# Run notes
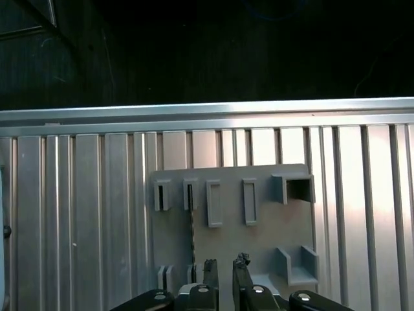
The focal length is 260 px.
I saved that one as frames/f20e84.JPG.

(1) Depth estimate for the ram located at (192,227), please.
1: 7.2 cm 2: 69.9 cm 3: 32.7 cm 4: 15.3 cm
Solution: 3: 32.7 cm
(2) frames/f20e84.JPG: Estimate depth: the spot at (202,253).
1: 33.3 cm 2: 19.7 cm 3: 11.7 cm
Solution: 1: 33.3 cm
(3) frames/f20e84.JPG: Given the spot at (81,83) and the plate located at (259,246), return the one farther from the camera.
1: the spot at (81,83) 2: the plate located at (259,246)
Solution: 1: the spot at (81,83)
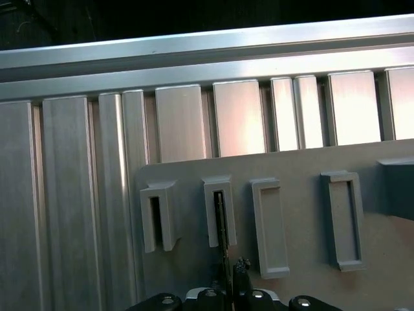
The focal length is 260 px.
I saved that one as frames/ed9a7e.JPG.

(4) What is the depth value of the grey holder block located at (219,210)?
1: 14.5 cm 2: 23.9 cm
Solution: 1: 14.5 cm
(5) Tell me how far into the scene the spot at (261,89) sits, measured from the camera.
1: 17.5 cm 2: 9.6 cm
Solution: 1: 17.5 cm
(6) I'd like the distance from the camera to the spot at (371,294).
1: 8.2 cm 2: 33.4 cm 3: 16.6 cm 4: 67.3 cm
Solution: 3: 16.6 cm
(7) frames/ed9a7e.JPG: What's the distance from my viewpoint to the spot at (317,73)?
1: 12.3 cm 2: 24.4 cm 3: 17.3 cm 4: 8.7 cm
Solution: 3: 17.3 cm
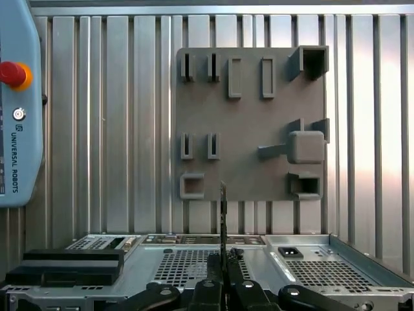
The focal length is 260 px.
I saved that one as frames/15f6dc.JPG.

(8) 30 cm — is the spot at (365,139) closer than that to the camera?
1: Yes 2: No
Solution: 2: No
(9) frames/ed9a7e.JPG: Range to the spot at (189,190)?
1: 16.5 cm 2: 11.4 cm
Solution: 1: 16.5 cm
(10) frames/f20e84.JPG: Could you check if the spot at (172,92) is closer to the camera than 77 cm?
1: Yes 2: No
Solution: 2: No
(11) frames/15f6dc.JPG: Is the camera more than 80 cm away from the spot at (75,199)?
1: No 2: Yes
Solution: 1: No
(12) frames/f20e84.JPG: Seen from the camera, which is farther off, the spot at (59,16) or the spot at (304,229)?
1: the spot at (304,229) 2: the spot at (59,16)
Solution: 2: the spot at (59,16)
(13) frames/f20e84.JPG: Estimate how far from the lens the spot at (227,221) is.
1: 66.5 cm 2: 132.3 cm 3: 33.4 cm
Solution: 3: 33.4 cm
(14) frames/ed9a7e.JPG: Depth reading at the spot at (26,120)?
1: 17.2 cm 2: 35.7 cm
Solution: 1: 17.2 cm
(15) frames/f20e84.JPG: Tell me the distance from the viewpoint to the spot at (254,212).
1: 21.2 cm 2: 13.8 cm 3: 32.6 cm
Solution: 3: 32.6 cm
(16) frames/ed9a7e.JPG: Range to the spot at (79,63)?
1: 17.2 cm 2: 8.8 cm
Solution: 1: 17.2 cm
